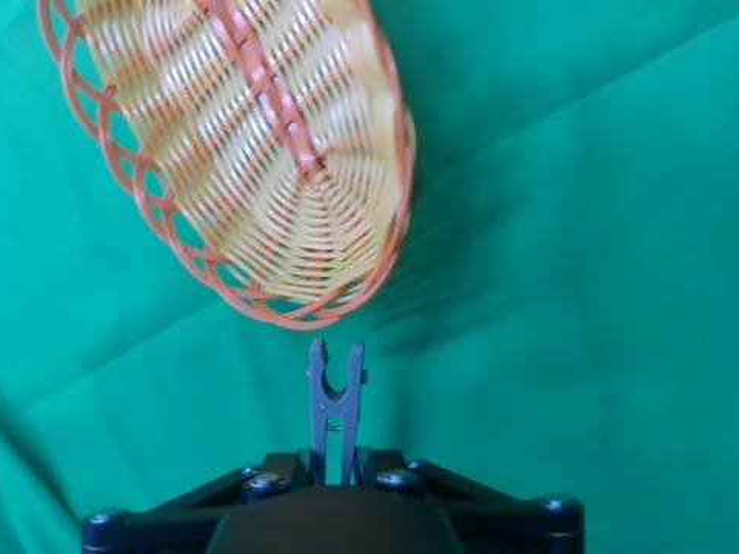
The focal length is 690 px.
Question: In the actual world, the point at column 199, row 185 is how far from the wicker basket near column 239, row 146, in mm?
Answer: Roughly 27 mm.

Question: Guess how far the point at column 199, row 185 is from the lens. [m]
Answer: Somewhere near 0.326 m.

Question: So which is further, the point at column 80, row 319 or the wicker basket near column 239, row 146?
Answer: the point at column 80, row 319

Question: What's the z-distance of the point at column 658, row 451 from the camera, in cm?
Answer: I'd estimate 28.6 cm.

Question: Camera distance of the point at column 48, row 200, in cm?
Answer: 40.0 cm, roughly.

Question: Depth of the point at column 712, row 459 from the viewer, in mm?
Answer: The point at column 712, row 459 sits about 277 mm away.

